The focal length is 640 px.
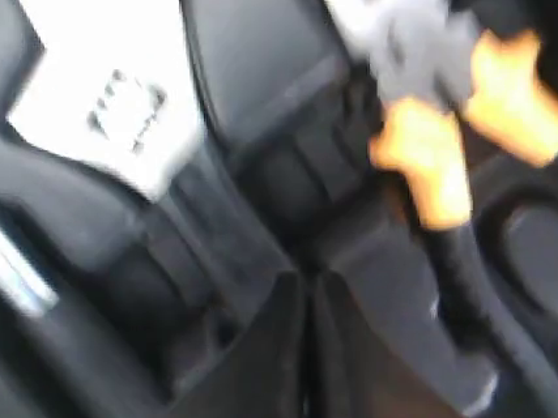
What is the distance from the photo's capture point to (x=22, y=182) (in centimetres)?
14.9

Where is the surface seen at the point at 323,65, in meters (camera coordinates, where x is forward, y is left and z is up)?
(0.139, -0.010, 0.031)

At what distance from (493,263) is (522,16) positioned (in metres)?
0.062

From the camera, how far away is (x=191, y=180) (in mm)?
156

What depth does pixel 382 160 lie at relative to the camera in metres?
0.157

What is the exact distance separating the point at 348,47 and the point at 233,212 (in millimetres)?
49

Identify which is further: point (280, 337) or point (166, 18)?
point (166, 18)

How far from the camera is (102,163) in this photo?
152mm

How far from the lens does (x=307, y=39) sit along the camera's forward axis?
0.450 feet

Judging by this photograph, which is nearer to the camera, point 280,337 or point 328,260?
point 280,337

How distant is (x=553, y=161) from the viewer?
0.510ft

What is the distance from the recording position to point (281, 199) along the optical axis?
6.61 inches

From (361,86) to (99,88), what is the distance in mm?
63

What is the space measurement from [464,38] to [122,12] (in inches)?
3.06

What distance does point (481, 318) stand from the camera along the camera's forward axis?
0.164m

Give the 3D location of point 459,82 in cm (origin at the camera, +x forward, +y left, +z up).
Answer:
(14.8, -4.2, 2.9)

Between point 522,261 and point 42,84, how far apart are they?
0.122 m

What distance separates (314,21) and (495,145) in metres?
0.059

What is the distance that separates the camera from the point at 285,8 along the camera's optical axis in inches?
5.31

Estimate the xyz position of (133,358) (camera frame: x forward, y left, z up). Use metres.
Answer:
(0.166, 0.036, -0.037)
